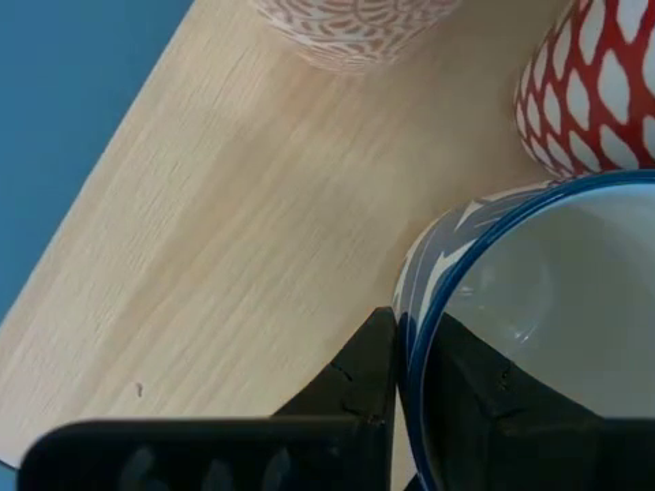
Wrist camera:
**Question:** Tell me whether the blue-and-white mug located at (583, 314) is closer to the camera than the red-and-white mug located at (610, 94). (Y/N)
**Answer:** N

**Question:** Give the depth of the point at (302, 175) relative to the camera. Reply in plain English.
**Answer:** It's about 195 millimeters away.

**Question:** Which sits further from the lens, the point at (105, 247) or the point at (618, 281)? Reply in plain English.
**Answer:** The farther one is the point at (105, 247).

**Question:** How far from the blue-and-white mug located at (583, 314) is the point at (224, 366)? Reply in plain English.
**Answer:** Best guess: 152 millimeters.

**Question:** how far away is the point at (605, 284) from the camera in this shot
Reply in plain English.
**Answer:** Approximately 129 millimeters.

**Question:** What is the true 3D distance from the red-and-white mug located at (610, 94) to the point at (306, 304)? Reply in plain English.
**Answer:** The distance is about 143 millimeters.

**Question:** Give me the range from the camera to the point at (224, 366). Reply in plain English.
**Answer:** Close to 207 millimeters.

**Question:** please estimate depth for the point at (306, 304)
Reply in plain English.
**Answer:** The camera is 202 millimeters from the point at (306, 304).

